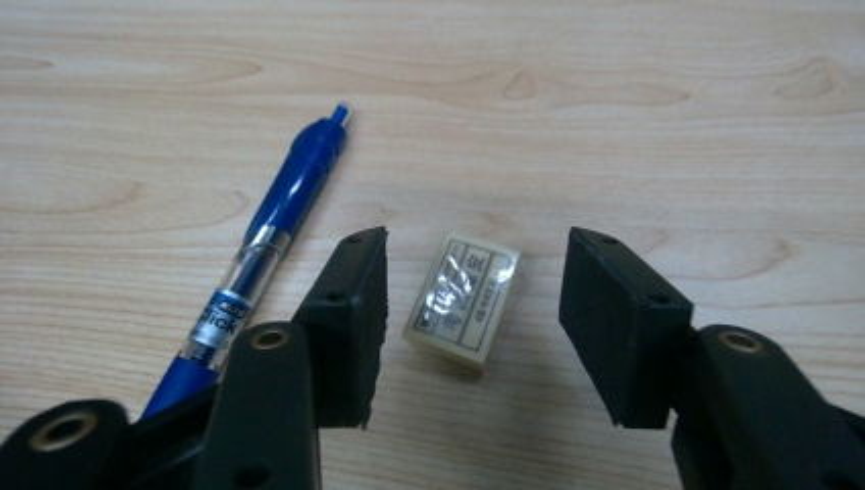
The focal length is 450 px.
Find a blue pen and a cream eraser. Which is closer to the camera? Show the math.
Blue pen: at (317, 148), depth ~ 14.6 cm
Cream eraser: at (451, 325), depth ~ 11.2 cm
Depths: 11.2 < 14.6
Answer: cream eraser
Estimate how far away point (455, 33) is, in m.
0.180
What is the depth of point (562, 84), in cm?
16.2
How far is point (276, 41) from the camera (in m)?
0.187
